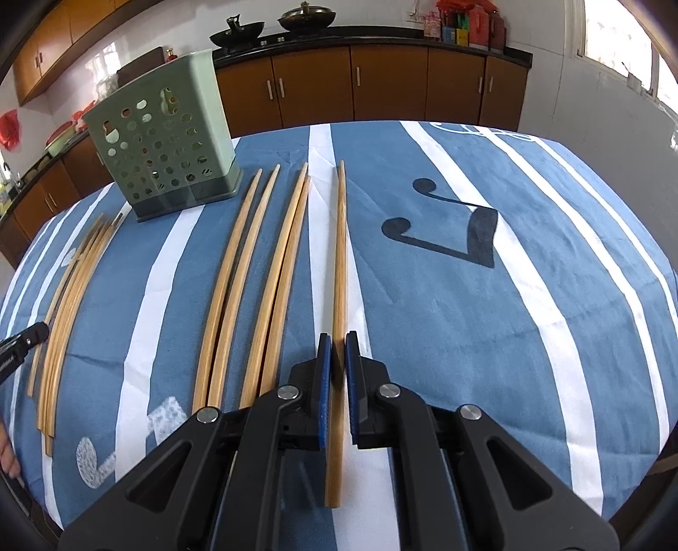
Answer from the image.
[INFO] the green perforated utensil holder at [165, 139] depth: 16.8 centimeters
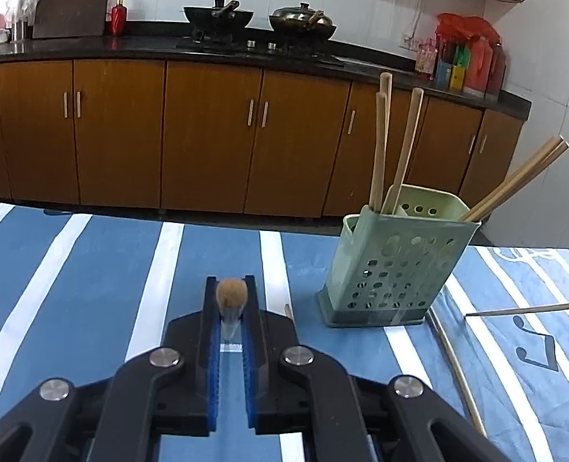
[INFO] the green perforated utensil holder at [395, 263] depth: 33.6 centimeters
